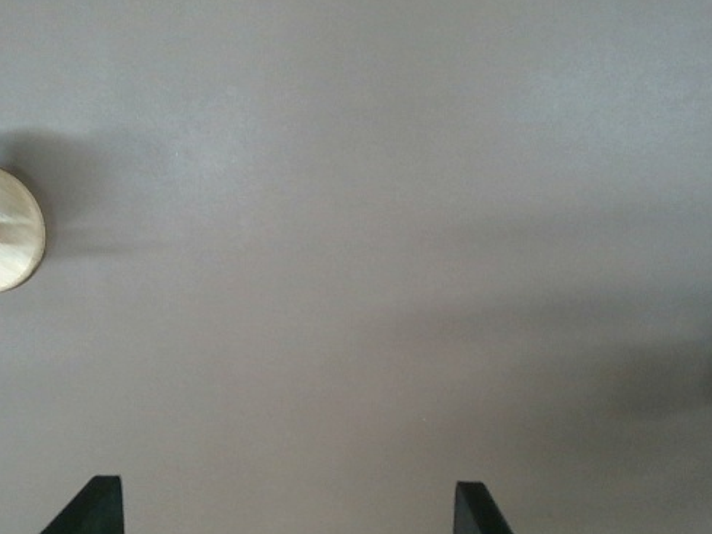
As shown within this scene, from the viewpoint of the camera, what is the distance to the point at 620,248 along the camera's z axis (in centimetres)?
58.9

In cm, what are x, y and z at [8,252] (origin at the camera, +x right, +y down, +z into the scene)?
(-35.5, -1.5, 55.5)

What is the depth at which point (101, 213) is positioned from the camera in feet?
1.855

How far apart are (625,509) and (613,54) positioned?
1.598 feet

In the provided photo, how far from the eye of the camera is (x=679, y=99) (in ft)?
1.865

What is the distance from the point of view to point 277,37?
21.49 inches

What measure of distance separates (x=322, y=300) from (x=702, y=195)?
15.54 inches

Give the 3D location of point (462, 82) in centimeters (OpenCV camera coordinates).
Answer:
(10.1, -17.7, 55.8)

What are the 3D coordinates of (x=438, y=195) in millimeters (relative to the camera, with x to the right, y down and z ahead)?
(82, -71, 575)

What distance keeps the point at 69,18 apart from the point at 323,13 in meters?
0.244

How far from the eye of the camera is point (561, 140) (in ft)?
1.872

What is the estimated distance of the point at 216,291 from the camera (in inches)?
22.92

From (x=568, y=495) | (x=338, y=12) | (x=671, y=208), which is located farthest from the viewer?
(x=568, y=495)

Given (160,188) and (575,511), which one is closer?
(160,188)

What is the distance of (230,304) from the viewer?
58.5cm

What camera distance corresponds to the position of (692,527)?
25.30 inches

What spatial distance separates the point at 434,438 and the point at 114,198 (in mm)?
424

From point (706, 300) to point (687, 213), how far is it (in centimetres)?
9.5

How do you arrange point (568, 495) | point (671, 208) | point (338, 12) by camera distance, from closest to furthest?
1. point (338, 12)
2. point (671, 208)
3. point (568, 495)

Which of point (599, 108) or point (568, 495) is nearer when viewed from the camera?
point (599, 108)

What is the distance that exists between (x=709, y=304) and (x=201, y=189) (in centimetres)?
53.7

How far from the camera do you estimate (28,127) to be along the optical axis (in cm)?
55.0

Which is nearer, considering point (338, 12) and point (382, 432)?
point (338, 12)
